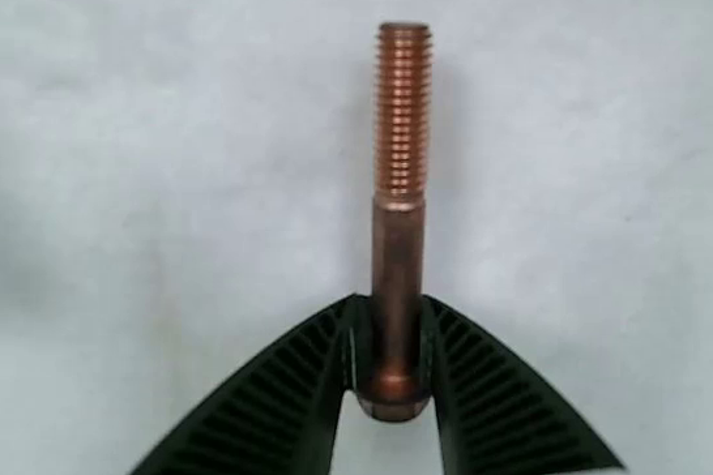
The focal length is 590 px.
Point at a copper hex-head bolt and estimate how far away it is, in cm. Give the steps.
Position in the image: (395, 394)
Endpoints: (393, 420), (396, 22)
Span in pixels = √((396 − 393)² + (420 − 22)²) = 398 px
Physical span ≈ 8.1 cm
Distance from the camera = focal length × physical span ÷ span in pixels = 590 × 8.1 ÷ 398 = 12.0 cm
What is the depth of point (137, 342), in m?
0.167
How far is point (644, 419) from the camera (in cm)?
17.7
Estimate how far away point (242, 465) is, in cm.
8.2
